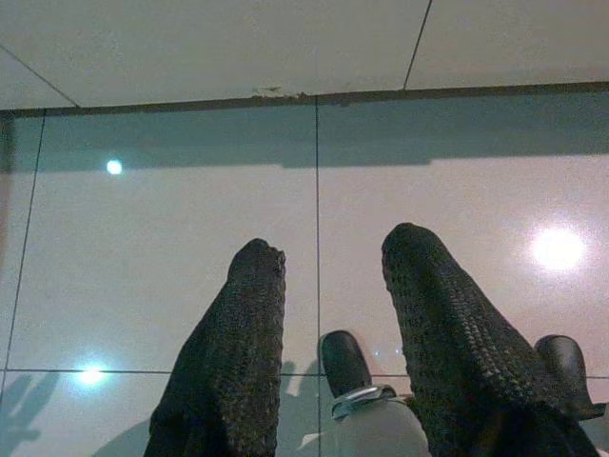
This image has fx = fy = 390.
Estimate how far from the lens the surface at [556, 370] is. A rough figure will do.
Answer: ~60 centimeters.
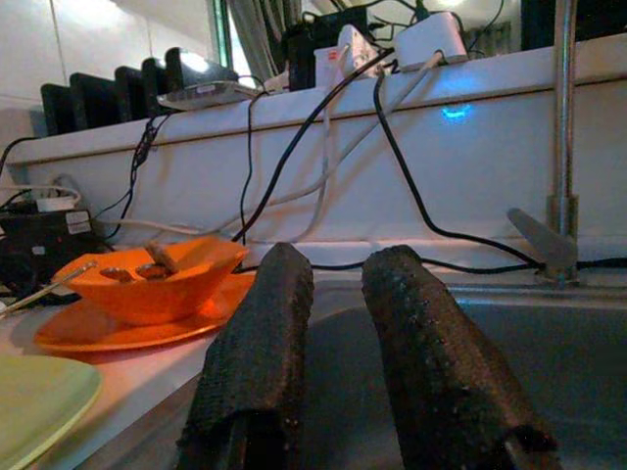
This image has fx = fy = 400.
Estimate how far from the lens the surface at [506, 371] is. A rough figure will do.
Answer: ~6 centimeters.
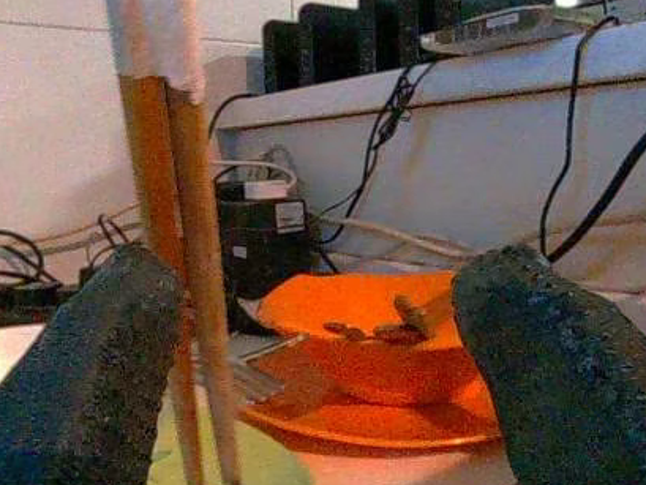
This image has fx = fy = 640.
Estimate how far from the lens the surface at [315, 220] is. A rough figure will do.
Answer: ~74 centimeters.
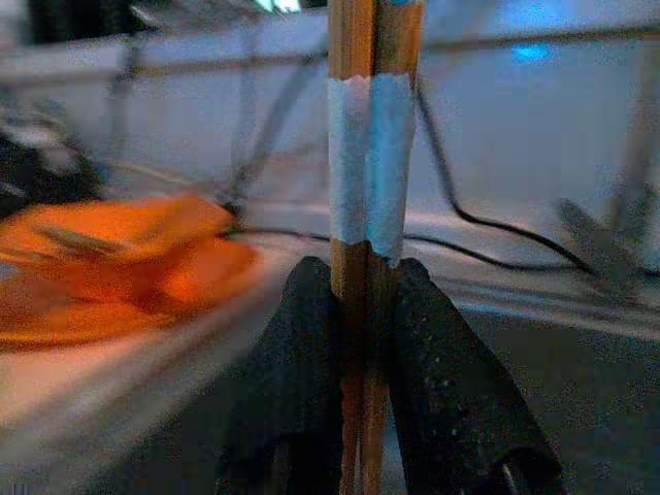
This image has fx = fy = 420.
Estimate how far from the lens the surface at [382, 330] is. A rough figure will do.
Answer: ~8 centimeters.
